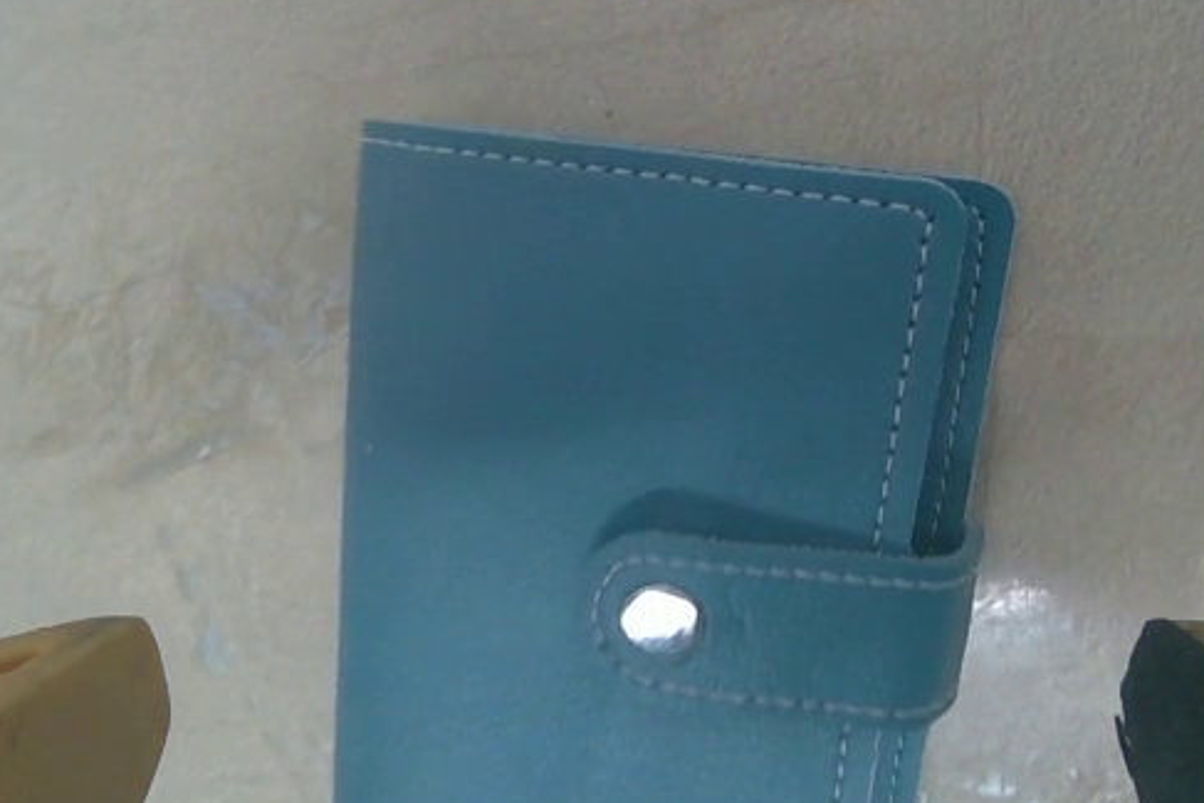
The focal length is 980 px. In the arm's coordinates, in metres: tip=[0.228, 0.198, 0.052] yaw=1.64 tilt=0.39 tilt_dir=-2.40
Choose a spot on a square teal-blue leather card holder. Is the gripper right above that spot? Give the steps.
Square teal-blue leather card holder: at (671, 389)
Going straight down, the gripper lands at: (684, 593)
Error right in the image ~ -0.002 m
Error up in the image ~ 0.023 m
Image right, in the arm's axes = (cos(yaw), sin(yaw)) = (cos(1.64), sin(1.64)) = (-0.069, 0.998)
Image up, in the arm's axes = (-sin(yaw), cos(yaw)) = (-0.998, -0.069)
Move = error right * image right + error up * image up = -0.002 * (-0.069, 0.998) + 0.023 * (-0.998, -0.069) = (-0.023, -0.004) m
Target = tip + move = (0.228, 0.198) + (-0.023, -0.004) = (0.205, 0.194) m
Distance to move = sqrt((-0.023)**2 + (-0.004)**2) = 0.023 m
Lined up (within 0.02 m)? 0.023 >= 0.02, so no
